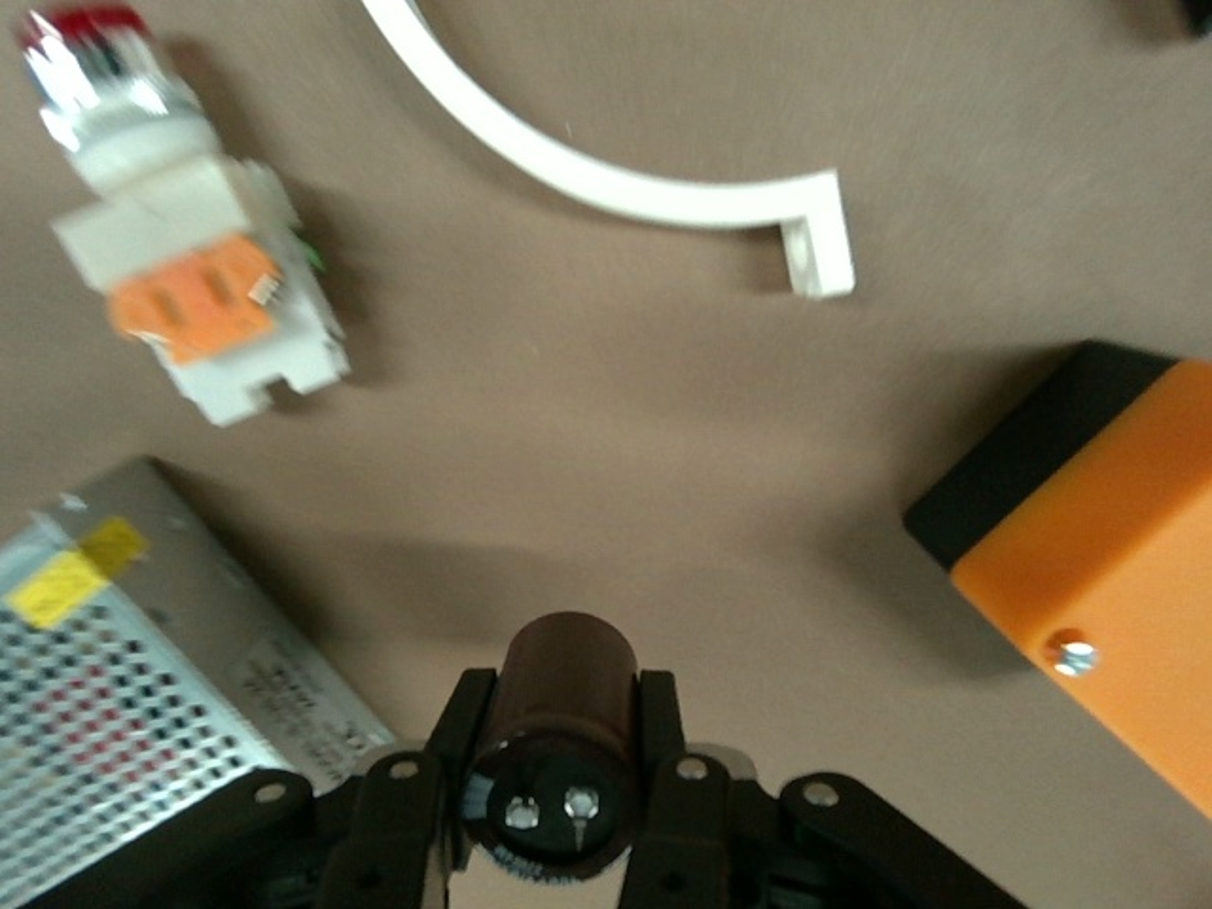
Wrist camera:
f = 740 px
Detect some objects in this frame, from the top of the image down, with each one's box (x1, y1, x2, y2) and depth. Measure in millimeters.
1. white curved plastic part: [362, 0, 854, 297], 146 mm
2. orange and black box: [905, 341, 1212, 816], 146 mm
3. black plastic part: [905, 341, 1176, 570], 171 mm
4. metal power supply: [0, 460, 394, 909], 165 mm

